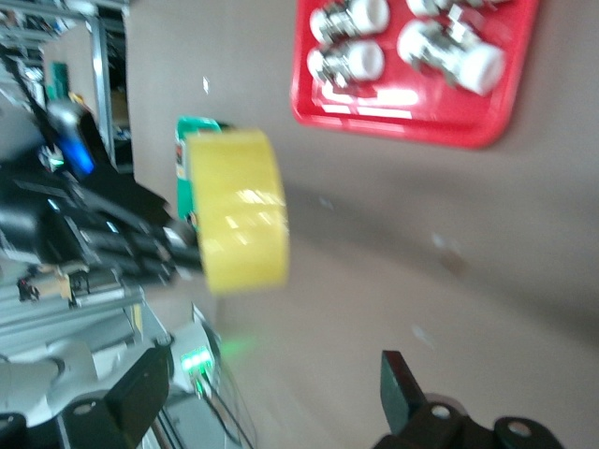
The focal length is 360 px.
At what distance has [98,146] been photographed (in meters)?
0.352

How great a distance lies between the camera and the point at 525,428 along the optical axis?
0.308 ft

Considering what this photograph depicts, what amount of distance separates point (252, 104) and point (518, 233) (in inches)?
20.76

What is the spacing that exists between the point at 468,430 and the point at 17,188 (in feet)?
1.263

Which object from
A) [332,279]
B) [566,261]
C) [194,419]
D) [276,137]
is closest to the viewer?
[566,261]

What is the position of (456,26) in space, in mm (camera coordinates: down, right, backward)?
(-191, 148, -343)

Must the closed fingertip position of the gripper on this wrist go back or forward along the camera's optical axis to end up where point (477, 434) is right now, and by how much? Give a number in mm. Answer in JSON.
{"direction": "back", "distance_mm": 62}

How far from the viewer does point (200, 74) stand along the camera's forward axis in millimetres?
865

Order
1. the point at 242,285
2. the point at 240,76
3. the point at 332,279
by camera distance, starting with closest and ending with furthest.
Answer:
1. the point at 242,285
2. the point at 332,279
3. the point at 240,76

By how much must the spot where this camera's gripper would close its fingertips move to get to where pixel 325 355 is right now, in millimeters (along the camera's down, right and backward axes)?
(169, 52, -471)

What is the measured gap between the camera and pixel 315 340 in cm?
65.2

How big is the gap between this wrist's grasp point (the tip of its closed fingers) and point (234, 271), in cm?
11.3

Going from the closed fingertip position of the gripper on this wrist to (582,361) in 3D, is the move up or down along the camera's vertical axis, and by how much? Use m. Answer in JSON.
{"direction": "down", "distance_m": 0.066}

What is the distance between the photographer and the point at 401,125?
430 mm

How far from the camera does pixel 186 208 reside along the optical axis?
99.2 cm

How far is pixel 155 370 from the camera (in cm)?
13.7

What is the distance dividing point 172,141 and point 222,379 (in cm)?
70.7

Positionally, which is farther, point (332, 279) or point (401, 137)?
point (332, 279)

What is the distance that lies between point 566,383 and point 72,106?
539 mm

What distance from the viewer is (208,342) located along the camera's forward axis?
40.43 inches

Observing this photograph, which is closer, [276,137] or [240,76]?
[276,137]

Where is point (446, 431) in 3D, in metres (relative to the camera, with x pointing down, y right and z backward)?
(0.055, 0.039, -0.096)

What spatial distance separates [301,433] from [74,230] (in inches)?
24.03

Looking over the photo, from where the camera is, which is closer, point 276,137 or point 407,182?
point 407,182

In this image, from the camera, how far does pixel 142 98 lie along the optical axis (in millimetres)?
1243

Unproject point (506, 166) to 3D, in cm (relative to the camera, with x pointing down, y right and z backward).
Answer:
(-6.0, 20.5, -36.0)

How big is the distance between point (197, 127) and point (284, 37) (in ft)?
1.194
